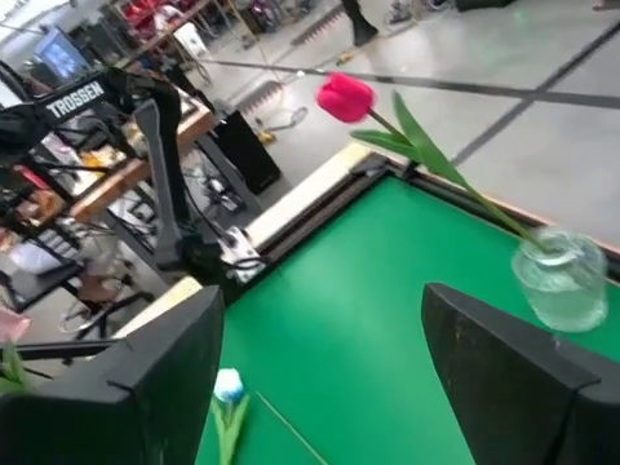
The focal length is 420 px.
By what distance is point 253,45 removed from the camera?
19.223 ft

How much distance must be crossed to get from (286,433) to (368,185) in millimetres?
458

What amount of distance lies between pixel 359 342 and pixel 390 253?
0.510 feet

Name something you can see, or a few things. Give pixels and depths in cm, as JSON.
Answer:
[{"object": "vase", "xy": [561, 277], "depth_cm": 39.8}]

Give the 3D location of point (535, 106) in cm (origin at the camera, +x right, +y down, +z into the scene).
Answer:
(115.9, -65.0, 223.5)

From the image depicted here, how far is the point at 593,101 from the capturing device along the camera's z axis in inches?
80.18

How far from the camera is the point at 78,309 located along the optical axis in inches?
118.79

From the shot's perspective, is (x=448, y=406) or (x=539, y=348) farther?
(x=448, y=406)

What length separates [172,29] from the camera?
16.771ft

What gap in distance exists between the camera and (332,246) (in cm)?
73.2

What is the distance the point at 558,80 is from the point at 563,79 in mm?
23

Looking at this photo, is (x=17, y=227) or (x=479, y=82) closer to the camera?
(x=17, y=227)

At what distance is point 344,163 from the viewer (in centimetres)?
90.6

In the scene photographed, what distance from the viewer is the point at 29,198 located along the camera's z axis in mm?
2193

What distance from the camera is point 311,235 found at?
78.2cm

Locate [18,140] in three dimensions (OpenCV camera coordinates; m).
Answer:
(-0.344, -0.109, 0.468)

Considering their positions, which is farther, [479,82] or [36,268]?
[479,82]

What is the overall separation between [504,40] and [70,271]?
313.2cm
